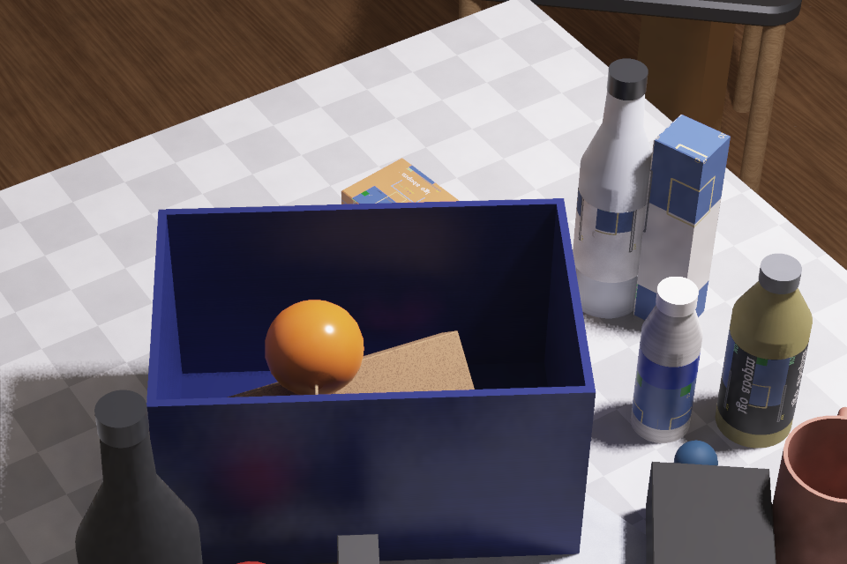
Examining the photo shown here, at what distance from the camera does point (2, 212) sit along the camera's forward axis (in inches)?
68.48

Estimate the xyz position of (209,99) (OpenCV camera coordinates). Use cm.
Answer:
(-32.5, -27.8, 306.3)

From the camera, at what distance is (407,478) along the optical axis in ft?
4.601

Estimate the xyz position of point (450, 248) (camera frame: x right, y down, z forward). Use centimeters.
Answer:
(2.0, -2.5, 151.9)

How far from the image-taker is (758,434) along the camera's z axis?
1.539 metres

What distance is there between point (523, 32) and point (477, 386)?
482mm

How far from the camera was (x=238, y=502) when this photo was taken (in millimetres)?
1409

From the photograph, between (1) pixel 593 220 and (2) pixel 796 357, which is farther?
(1) pixel 593 220

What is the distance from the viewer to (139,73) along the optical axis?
10.195ft

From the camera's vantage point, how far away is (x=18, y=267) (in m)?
1.689

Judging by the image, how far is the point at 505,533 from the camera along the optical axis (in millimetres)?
1449

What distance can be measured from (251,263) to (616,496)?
32.5cm

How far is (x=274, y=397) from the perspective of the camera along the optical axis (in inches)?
53.01

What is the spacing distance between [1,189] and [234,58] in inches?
17.56

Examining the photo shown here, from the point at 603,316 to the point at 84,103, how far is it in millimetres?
1576

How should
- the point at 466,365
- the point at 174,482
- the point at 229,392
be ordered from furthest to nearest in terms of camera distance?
1. the point at 229,392
2. the point at 466,365
3. the point at 174,482

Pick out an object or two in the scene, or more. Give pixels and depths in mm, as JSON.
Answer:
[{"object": "bottle", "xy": [765, 356], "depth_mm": 1483}]
